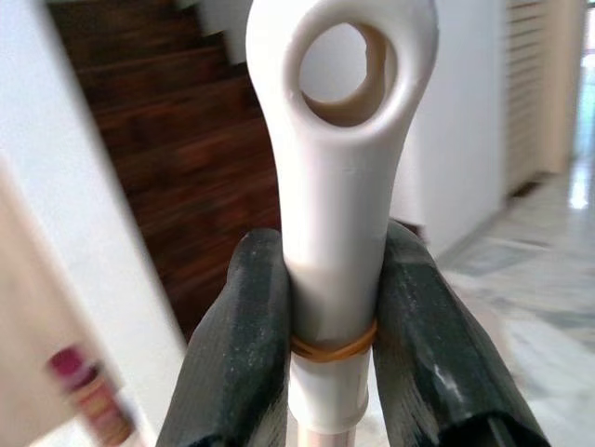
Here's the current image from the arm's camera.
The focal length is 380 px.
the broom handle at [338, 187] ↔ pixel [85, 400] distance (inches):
46.3
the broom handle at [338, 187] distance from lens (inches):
2.4
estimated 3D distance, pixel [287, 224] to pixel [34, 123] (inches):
28.0
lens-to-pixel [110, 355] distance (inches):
31.0
